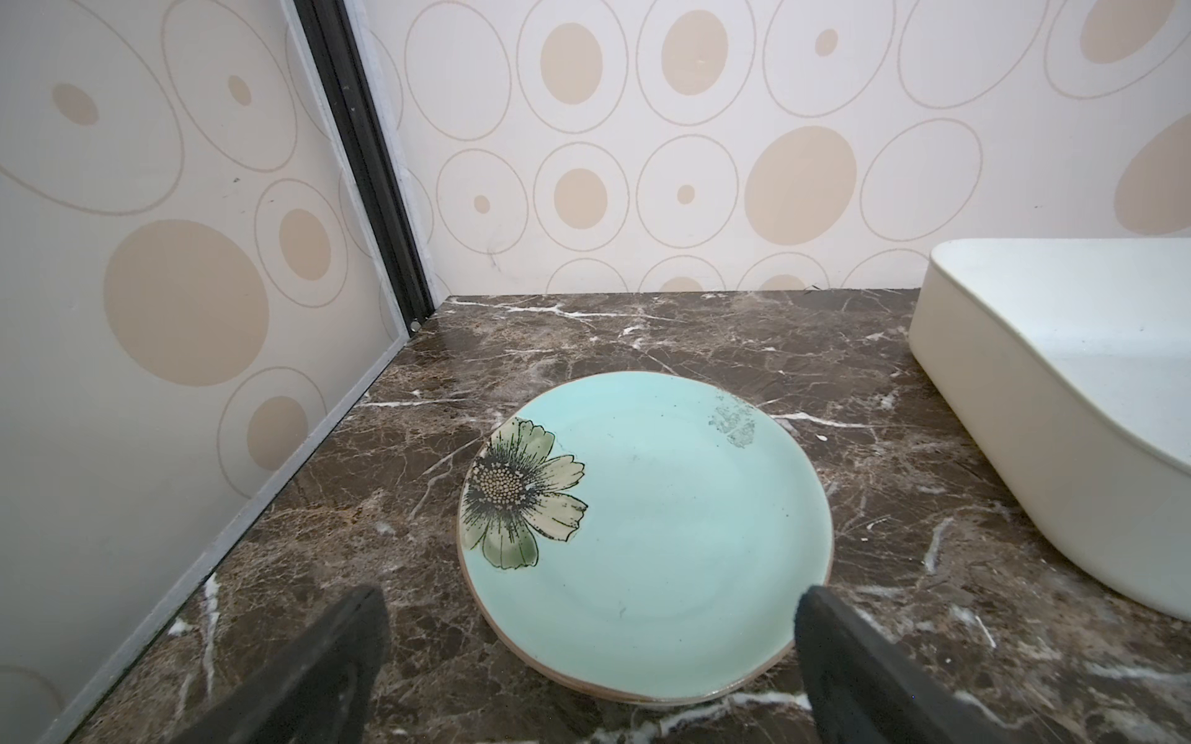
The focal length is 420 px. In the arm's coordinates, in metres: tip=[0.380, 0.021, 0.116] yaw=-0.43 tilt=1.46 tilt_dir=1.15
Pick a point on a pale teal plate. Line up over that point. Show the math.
Pale teal plate: at (651, 534)
Where the gripper would land: below the image
Gap right in the image ≈ 0.029 m
Gap up in the image ≈ 0.096 m
Image right, in the arm's axes = (cos(yaw), sin(yaw)) = (cos(-0.43), sin(-0.43)) = (0.909, -0.417)
Image up, in the arm's axes = (-sin(yaw), cos(yaw)) = (0.417, 0.909)
Move = gap right · image right + gap up · image up = 0.029 · (0.909, -0.417) + 0.096 · (0.417, 0.909) = (0.066, 0.075) m
Goal = tip + move = (0.380, 0.021) + (0.066, 0.075) = (0.446, 0.096) m
Length of the move = √(0.066² + 0.075²) = 0.100 m
Lined up before the move (within 0.02 m)? 0.100 ≥ 0.02, so no
